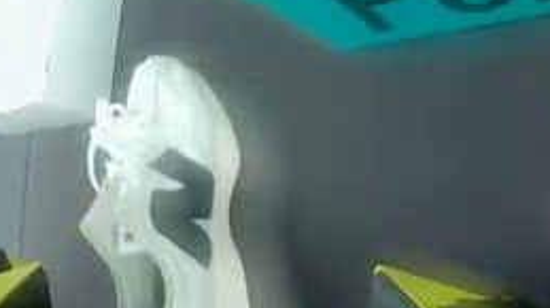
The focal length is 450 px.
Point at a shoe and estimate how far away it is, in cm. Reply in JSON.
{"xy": [160, 149], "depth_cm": 38.9}
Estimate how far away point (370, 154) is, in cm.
32.1
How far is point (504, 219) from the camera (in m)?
0.241
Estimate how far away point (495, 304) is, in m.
0.071
